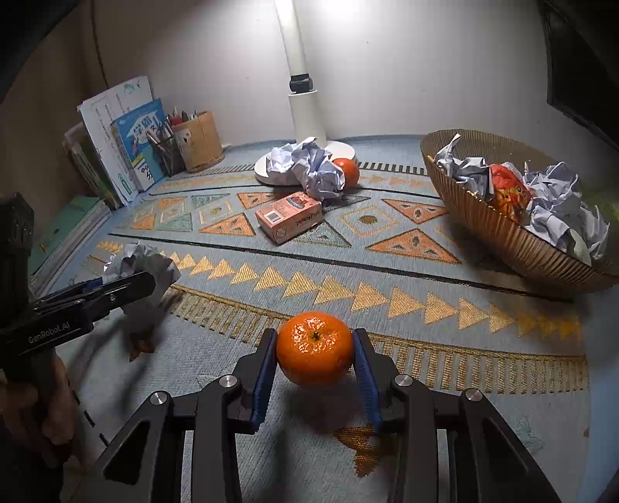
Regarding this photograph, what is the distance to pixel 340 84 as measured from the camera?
311 mm

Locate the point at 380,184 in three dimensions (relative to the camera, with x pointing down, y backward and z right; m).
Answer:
(-0.115, -0.281, 0.087)

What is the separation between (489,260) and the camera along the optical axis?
0.572 ft

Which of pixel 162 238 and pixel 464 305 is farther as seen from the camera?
pixel 162 238

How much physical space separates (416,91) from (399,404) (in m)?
0.42

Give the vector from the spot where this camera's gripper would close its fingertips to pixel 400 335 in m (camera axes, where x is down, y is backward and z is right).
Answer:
(0.004, -0.018, 0.058)

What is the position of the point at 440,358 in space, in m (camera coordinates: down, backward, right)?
(0.054, -0.130, 0.082)

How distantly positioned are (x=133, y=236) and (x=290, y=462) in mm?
390

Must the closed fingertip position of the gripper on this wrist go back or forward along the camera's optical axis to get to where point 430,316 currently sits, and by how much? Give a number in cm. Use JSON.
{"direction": "forward", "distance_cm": 2.3}

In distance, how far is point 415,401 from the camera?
64mm

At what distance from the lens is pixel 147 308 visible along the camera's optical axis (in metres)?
0.18

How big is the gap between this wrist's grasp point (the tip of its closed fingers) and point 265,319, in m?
0.06

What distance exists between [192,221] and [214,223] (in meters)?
0.05

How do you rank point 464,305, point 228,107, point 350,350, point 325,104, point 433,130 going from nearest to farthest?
point 350,350, point 464,305, point 433,130, point 325,104, point 228,107

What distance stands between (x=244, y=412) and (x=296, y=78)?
0.39 meters

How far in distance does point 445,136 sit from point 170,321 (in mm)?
363

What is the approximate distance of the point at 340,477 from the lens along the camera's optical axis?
0.09m

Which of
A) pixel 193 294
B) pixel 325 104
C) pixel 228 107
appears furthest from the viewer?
pixel 228 107

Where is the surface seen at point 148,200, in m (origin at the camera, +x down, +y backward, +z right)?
(-0.156, -0.403, -0.349)

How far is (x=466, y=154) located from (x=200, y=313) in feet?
1.17

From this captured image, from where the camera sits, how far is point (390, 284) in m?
0.18

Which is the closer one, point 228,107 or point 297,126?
point 297,126

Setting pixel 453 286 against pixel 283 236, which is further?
pixel 283 236

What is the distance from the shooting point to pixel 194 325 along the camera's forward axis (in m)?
0.18

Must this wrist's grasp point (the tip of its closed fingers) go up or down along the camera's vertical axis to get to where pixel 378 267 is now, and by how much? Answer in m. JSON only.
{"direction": "up", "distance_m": 0.041}

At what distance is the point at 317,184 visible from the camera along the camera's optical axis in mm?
232

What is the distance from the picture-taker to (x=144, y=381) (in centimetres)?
14.4
